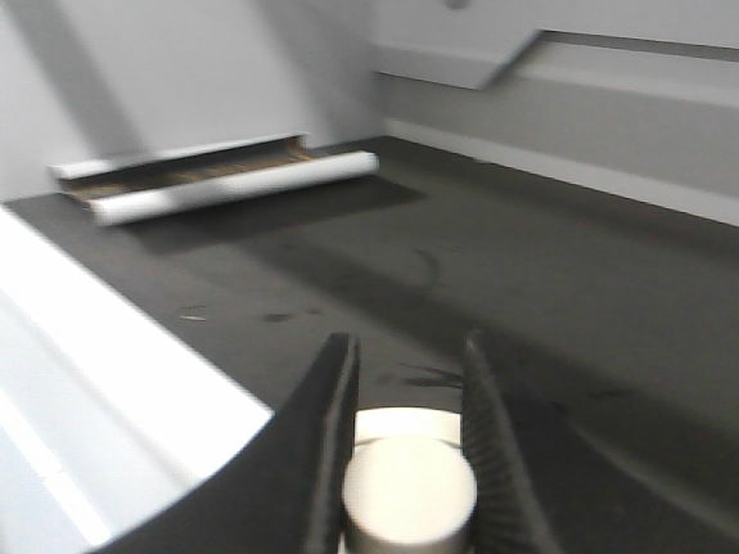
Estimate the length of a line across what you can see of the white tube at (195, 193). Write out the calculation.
True size ≈ 41.6 cm
Endpoints: (93, 214), (377, 158)
Apparent size = √((377 - 93)² + (214 - 158)²) = 289 px
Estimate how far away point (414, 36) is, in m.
1.167
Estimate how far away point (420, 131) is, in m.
1.249
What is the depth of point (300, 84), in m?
1.127
